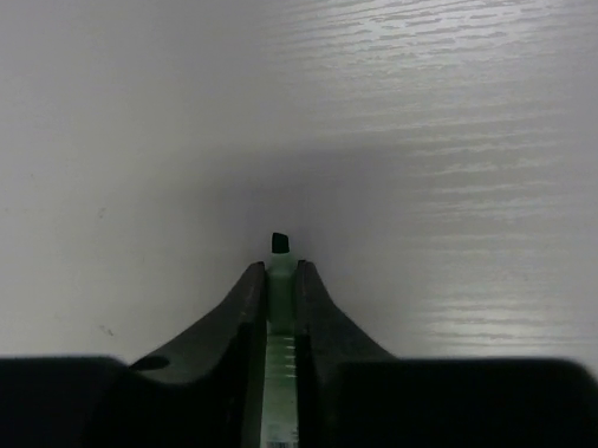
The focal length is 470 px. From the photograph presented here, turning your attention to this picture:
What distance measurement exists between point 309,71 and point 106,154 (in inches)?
2.77

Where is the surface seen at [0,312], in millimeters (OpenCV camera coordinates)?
(-109, 32, 169)

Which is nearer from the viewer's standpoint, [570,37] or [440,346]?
[570,37]

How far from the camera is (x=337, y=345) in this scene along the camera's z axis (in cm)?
8.2

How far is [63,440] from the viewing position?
0.031 m

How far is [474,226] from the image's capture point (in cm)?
14.2

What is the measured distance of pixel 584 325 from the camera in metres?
0.144

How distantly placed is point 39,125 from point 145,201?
0.043m

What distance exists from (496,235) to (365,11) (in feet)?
0.253

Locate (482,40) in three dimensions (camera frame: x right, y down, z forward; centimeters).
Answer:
(5.2, -5.2, 13.0)

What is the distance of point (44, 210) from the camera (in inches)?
6.22

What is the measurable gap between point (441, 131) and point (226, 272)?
8.1 cm

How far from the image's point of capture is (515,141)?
0.135 metres

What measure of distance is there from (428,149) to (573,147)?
4.1 centimetres

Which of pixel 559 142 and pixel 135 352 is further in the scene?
pixel 135 352

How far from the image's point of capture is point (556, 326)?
0.146 metres

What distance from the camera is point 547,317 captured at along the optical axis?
0.145m

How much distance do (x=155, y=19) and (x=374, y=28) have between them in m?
0.066

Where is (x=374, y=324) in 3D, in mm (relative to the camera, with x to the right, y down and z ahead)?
(24, 33, 153)

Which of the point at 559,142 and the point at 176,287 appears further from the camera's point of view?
the point at 176,287

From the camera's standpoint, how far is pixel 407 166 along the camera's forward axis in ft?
0.459
